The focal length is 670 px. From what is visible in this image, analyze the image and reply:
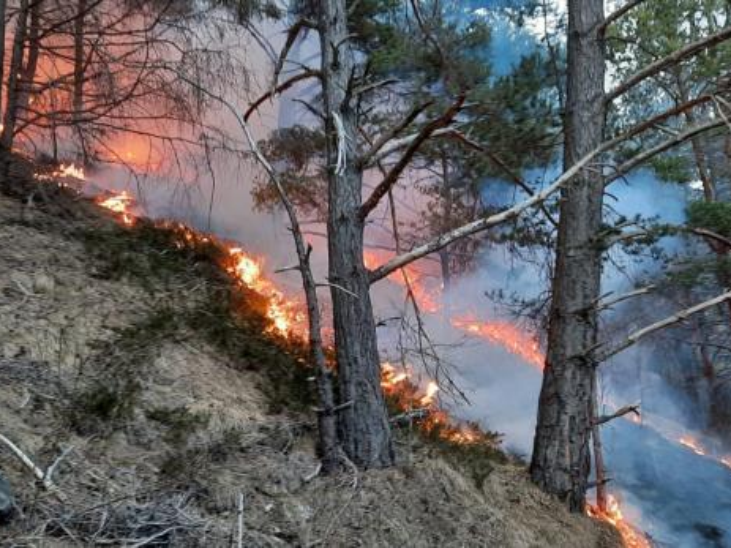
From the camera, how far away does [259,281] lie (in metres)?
9.53

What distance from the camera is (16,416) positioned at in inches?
189

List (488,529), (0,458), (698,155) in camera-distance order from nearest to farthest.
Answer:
1. (0,458)
2. (488,529)
3. (698,155)

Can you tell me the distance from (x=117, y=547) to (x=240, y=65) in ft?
20.2

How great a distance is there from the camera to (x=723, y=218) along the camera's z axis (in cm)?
816

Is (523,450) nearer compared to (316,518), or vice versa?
(316,518)

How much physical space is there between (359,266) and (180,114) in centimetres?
394

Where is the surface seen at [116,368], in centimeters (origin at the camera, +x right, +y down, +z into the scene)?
(-230, 87, 601)

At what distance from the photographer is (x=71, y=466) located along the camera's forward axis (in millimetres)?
4573

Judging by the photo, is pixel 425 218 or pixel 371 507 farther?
pixel 425 218

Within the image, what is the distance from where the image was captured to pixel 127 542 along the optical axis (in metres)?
3.88

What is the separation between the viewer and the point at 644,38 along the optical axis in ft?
42.4

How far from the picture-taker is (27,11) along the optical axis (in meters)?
8.00

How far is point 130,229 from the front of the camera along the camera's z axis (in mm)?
9005

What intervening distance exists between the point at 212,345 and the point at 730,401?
1834 cm

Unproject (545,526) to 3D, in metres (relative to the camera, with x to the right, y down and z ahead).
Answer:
(1.81, 2.55, 6.87)

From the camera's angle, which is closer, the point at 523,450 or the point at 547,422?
the point at 547,422

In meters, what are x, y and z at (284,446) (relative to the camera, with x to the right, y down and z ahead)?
(-0.72, 1.54, 5.93)

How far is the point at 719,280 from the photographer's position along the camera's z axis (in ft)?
32.3

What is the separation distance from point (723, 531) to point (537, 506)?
834 cm

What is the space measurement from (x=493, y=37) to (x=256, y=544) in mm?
11755

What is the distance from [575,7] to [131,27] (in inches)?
240

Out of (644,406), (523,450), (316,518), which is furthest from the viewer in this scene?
(644,406)
